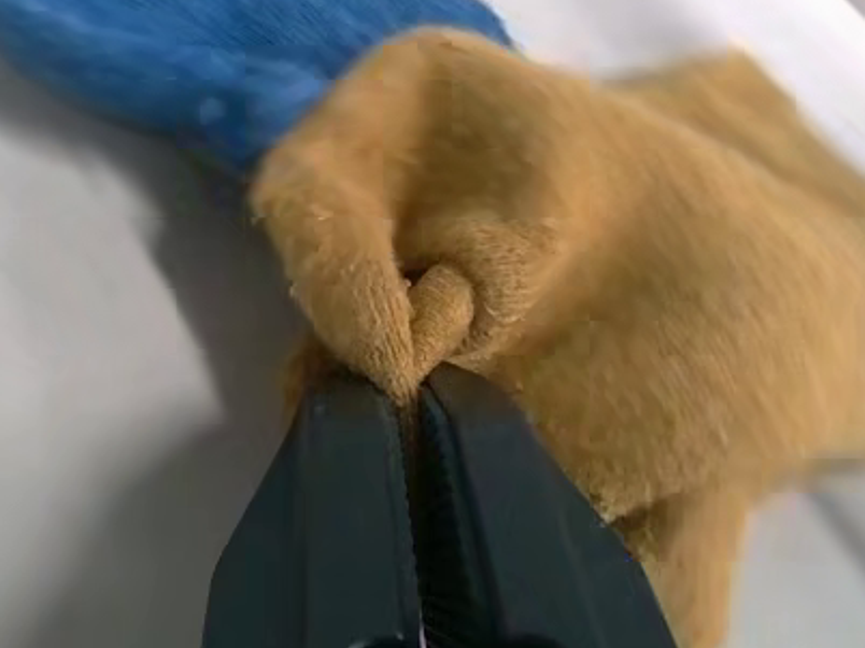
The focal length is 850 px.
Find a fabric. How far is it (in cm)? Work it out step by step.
Position in the image: (698, 300)
Edges: (358, 68), (788, 480)
Apparent span = √((788 − 358)² + (480 − 68)²) = 596 px
Physical span ≈ 7.9 cm
Distance from the camera = focal length × physical span / apparent span = 850 × 7.9 / 596 = 11.3 cm
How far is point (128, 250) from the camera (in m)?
0.109
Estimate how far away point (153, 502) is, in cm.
9.3
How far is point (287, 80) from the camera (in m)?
0.113
